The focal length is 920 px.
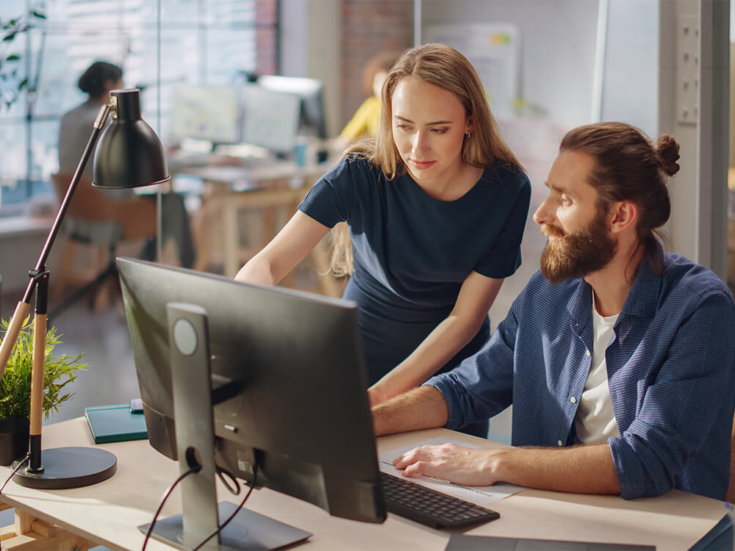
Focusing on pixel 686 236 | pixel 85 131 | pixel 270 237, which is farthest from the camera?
pixel 270 237

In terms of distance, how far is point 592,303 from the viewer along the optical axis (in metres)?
1.83

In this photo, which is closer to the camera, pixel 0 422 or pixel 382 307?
pixel 0 422

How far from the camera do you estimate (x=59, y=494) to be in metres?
1.59

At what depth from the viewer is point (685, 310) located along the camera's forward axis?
5.36ft

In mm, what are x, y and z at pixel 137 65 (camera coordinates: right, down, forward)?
(-1049, -961, 4202)

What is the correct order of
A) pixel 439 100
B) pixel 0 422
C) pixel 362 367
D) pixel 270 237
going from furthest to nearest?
pixel 270 237 > pixel 439 100 > pixel 0 422 > pixel 362 367

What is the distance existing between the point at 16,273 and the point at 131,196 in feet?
2.15

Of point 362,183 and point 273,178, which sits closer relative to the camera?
point 362,183

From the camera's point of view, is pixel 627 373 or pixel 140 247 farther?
pixel 140 247

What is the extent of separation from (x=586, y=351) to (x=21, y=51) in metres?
2.85

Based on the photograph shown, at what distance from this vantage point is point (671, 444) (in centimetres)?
156

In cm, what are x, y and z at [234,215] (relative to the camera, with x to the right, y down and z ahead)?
(-75, -34, 516)

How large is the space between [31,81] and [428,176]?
7.66 feet

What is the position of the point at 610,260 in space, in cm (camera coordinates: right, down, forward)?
(46, -3, 175)

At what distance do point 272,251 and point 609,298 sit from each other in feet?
2.75

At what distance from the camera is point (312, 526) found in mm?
1466

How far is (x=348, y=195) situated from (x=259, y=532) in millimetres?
1027

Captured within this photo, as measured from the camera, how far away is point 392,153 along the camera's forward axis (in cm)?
222

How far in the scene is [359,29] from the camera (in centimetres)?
564

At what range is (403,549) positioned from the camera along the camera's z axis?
54.5 inches

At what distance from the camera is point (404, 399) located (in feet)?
6.24

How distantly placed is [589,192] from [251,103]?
12.9 feet
